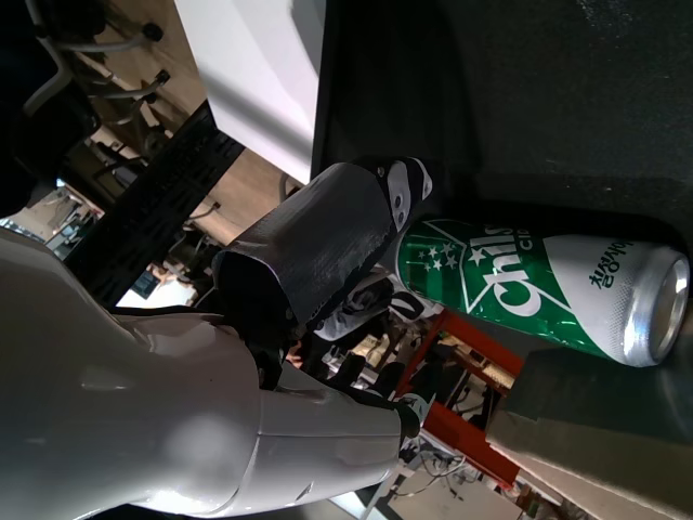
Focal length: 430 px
Query: I want the one farther from the camera, the point at (158, 120) or the point at (305, 92).
A. the point at (158, 120) B. the point at (305, 92)
Result: A
Query: I'm wondering how far the point at (305, 92) is from the point at (158, 120).
A. 2686 millimetres B. 11243 millimetres C. 5496 millimetres
Result: A
Query: Along the optical axis, what's the offset from the point at (574, 150) to the point at (441, 203)?
A. 124 millimetres B. 83 millimetres C. 55 millimetres D. 37 millimetres
Result: B
Query: how far away is the point at (416, 458) from the point at (441, 203)
A. 1701 millimetres B. 3583 millimetres
Result: A
Query: From where this photo was taken, how far away is the point at (92, 118)?
A. 1900 millimetres B. 945 millimetres
Result: A
